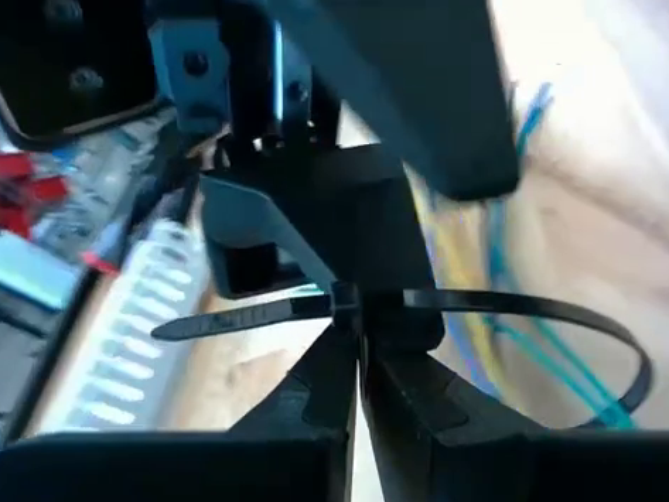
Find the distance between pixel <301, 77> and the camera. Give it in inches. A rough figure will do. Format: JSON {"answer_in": 5}
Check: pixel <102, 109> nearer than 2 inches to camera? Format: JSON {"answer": false}
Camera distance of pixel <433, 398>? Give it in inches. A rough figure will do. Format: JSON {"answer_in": 3}
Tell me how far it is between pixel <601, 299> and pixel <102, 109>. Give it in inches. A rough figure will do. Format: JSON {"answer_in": 7}
